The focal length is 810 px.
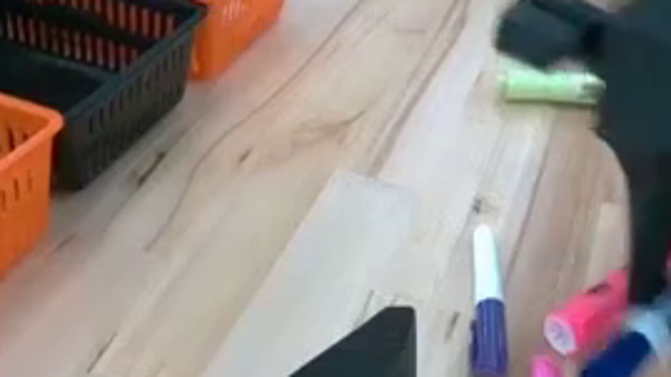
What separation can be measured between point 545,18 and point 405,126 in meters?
0.178

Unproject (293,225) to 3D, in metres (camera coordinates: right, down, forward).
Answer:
(-0.017, 0.017, 0.379)

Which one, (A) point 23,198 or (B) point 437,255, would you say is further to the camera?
(B) point 437,255

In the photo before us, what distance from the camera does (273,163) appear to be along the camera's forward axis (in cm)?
41.3

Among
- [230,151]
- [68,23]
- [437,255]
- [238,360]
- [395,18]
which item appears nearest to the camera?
[238,360]

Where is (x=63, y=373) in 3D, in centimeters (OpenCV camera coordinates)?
(-9.7, 6.8, 31.7)

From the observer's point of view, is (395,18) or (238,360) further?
(395,18)

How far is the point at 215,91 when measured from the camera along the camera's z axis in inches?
18.11

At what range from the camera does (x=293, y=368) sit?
12.49 inches

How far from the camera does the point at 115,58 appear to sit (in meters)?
0.455

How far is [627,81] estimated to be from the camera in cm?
20.5

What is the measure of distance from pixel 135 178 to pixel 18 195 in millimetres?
73

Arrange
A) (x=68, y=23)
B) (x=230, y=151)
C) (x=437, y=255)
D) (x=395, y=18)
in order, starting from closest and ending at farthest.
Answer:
(x=437, y=255)
(x=230, y=151)
(x=68, y=23)
(x=395, y=18)

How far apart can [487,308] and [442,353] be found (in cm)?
2.6

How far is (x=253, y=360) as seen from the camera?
1.048 feet

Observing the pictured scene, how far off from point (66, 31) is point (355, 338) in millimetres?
405

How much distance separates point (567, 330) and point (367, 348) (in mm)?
238

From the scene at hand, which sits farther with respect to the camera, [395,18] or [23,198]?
[395,18]

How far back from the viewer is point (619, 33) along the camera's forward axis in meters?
0.202

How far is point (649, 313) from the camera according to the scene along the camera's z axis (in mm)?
268

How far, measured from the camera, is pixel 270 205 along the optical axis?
38.9 centimetres

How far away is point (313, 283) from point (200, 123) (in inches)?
5.01

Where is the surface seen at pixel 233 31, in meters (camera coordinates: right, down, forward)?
(-0.053, -0.086, 0.464)
